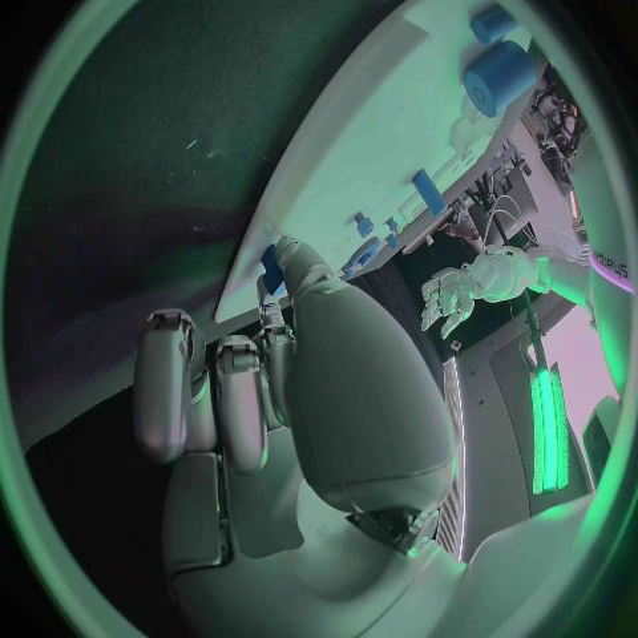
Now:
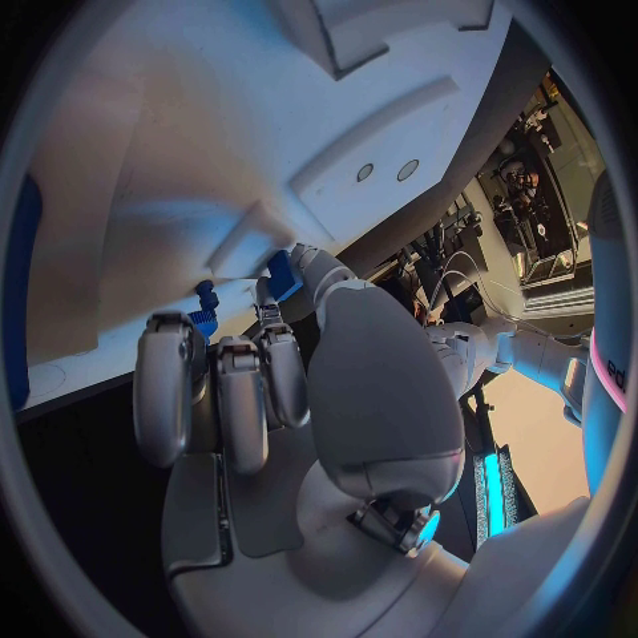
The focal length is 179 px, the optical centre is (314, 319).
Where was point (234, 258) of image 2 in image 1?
[411, 204]
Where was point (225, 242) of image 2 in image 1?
[410, 197]
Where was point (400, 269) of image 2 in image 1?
[455, 216]
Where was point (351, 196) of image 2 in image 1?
[448, 177]
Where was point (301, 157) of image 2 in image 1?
[439, 168]
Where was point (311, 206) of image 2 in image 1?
[437, 183]
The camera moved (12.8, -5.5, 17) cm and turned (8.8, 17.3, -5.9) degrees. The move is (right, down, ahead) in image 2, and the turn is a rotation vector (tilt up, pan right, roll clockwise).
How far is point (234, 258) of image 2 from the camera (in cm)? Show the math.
Same point in image 1: (411, 204)
Lens distortion: too large to triangulate
Depth by eye: about 10.1 cm
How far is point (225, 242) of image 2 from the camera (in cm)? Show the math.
Same point in image 1: (410, 197)
Lens distortion: too large to triangulate
Depth by eye: about 9.3 cm
